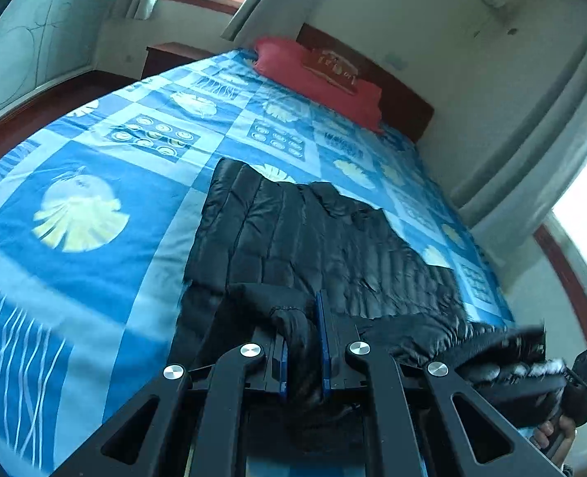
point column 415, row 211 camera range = 30 inches
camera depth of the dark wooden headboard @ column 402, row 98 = 59 inches
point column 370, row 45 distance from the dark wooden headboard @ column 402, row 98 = 18 inches
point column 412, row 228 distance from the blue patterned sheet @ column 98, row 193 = 28 inches
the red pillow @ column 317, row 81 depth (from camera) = 46 inches
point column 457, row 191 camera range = 40 inches
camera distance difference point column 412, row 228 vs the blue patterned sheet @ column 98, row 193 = 16 inches
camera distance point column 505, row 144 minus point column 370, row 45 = -21 inches
